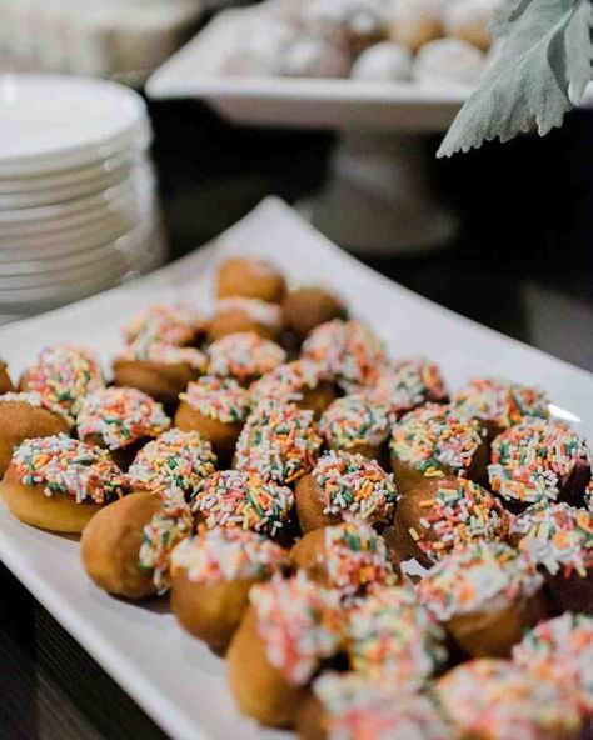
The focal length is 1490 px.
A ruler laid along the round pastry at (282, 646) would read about 4.6 cm.
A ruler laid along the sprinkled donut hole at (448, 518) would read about 3.9 cm.
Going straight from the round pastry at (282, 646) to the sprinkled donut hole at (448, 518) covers 9.5 cm.
